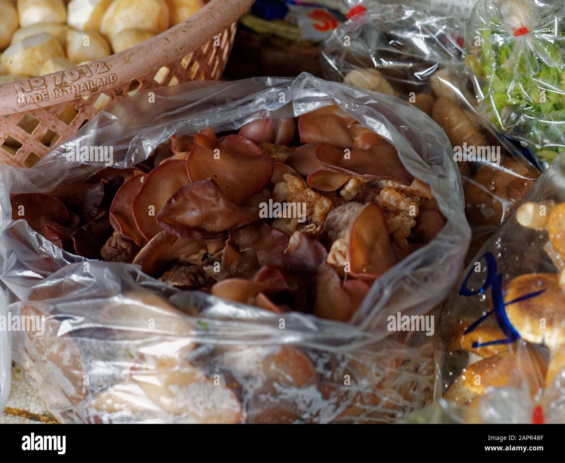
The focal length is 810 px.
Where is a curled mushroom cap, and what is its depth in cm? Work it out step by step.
Location: (207, 210)
Edges: (157, 216), (267, 199)
Apparent size = sqrt((267 - 157)^2 + (216 - 199)^2) = 111 px
Real size ≈ 6.3 cm
Distance from the camera = focal length * real size / apparent size = 810 * 6.3 / 111 = 46.0 cm
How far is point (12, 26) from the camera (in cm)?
59.1
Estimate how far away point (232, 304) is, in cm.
40.9
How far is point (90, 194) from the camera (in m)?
0.511
